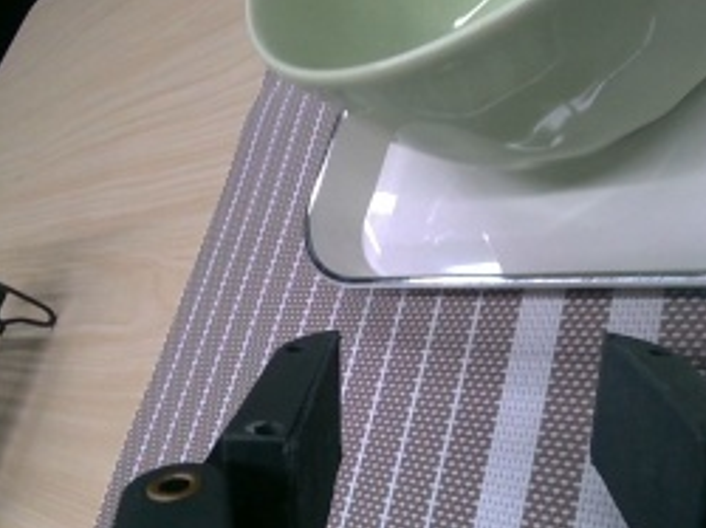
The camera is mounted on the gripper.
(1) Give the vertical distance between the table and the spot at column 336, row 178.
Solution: about 16mm
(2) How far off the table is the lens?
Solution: about 126mm
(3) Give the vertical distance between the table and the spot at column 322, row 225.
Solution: about 16mm
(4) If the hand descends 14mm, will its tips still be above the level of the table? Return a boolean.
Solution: true
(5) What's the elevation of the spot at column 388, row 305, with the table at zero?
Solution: about 0mm
